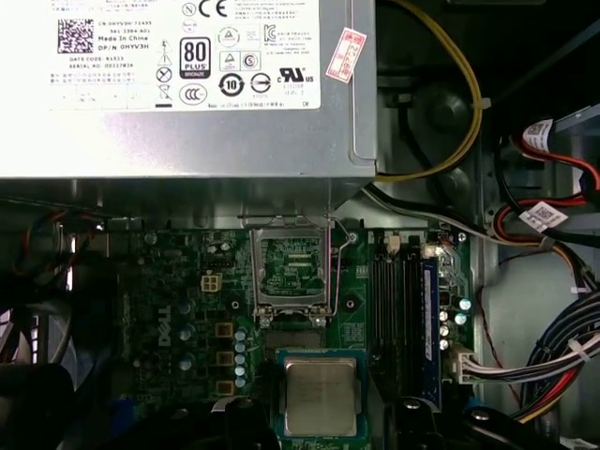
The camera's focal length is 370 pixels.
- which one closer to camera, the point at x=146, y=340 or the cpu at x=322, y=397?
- The cpu at x=322, y=397.
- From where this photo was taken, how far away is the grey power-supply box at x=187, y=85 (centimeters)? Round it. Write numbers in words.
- Ten centimetres.
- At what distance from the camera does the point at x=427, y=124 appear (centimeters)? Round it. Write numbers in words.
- Twenty-six centimetres.
